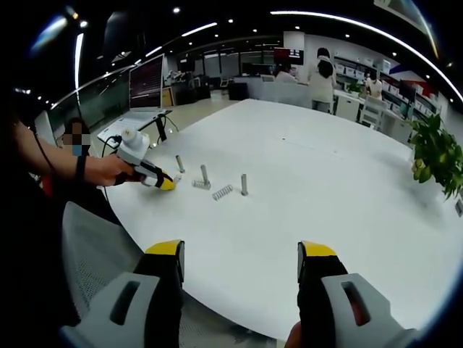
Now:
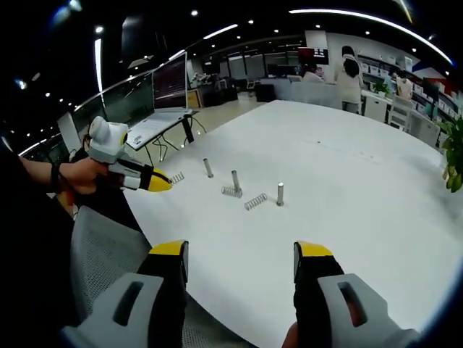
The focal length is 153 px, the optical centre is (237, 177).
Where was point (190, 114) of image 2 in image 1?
[164, 113]
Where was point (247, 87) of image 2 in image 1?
[221, 85]
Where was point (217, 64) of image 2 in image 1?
[192, 62]
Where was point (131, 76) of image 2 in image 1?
[107, 73]
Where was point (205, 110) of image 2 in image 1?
[178, 108]
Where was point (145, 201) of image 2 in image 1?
[123, 196]
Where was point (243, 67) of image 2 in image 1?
[218, 65]
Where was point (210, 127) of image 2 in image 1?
[182, 125]
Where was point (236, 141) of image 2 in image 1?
[205, 138]
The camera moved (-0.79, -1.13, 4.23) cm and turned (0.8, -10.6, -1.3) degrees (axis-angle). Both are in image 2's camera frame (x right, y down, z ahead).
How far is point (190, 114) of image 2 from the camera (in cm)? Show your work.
Same point in image 1: (164, 113)
Lens distortion: too large to triangulate
Depth by eye ≈ 51.9 cm
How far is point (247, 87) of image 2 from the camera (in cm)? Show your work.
Same point in image 1: (221, 85)
Lens distortion: too large to triangulate
Depth by eye ≈ 477.1 cm
